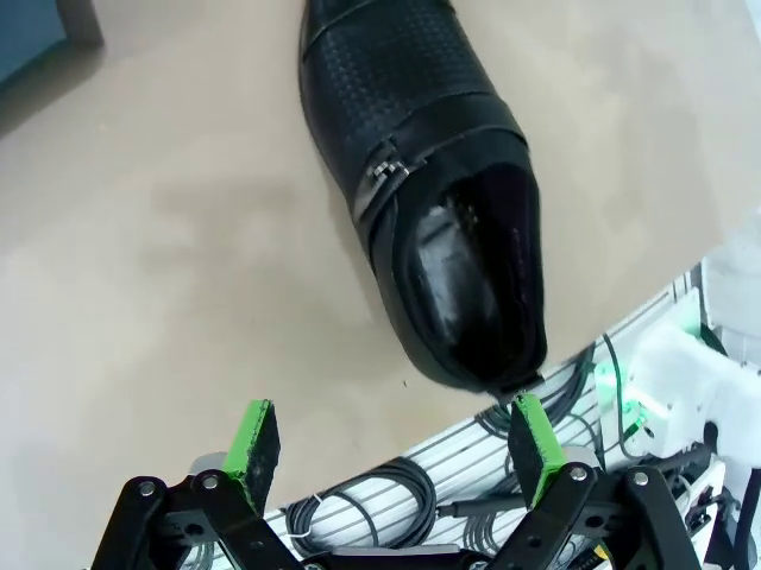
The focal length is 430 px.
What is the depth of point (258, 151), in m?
0.227
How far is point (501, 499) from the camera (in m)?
0.487
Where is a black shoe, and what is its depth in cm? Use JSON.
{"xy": [421, 145], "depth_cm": 16.7}
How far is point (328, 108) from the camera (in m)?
0.197
